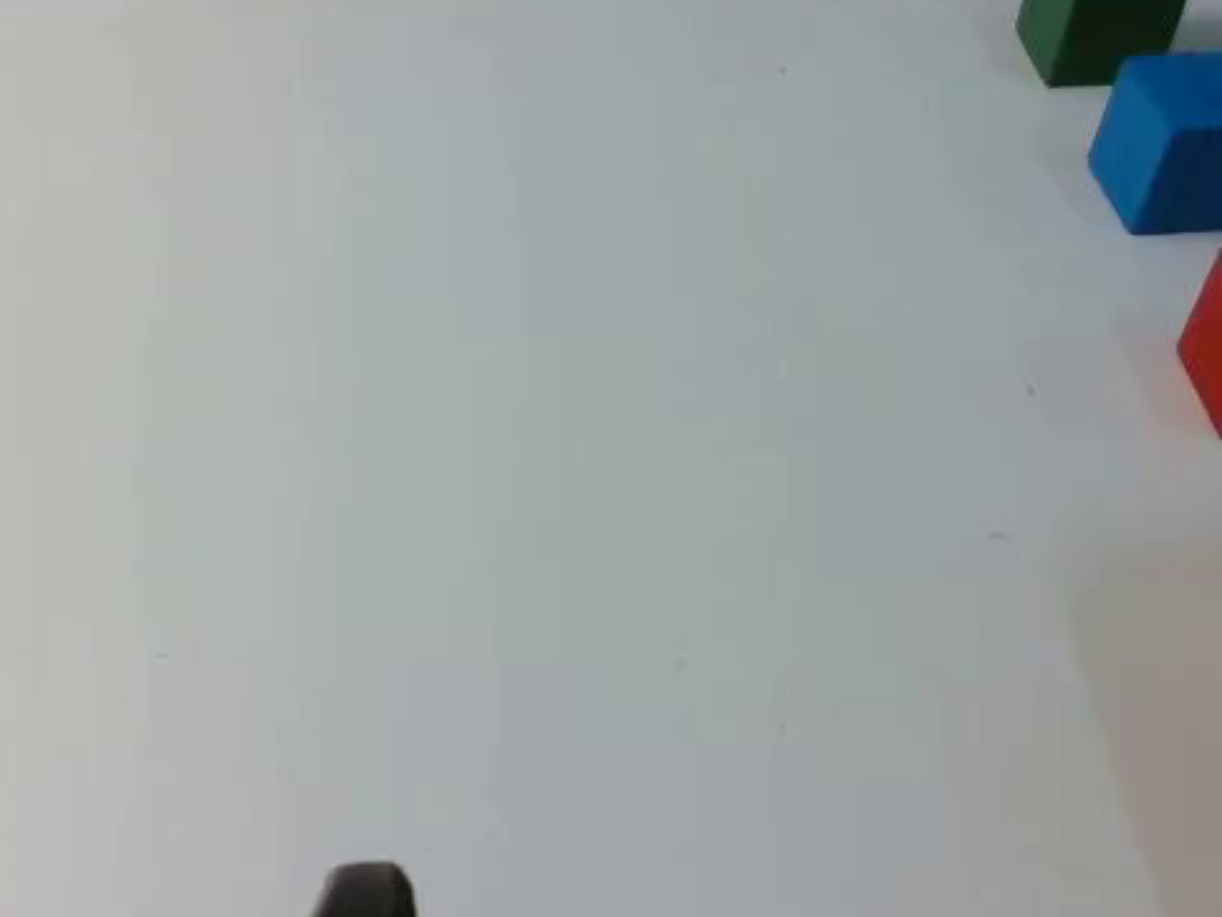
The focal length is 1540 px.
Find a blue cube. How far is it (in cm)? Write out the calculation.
Location: (1157, 147)
Endpoints: (1155, 56), (1155, 233)
Size in pixels = 233 - 56 = 177 px
Actual size ≈ 6.8 cm
Depth = focal length × actual size / size in pixels = 1540 × 6.8 / 177 = 59.2 cm
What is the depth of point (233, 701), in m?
0.485
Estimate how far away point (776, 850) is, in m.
0.443
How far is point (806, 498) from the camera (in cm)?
53.3
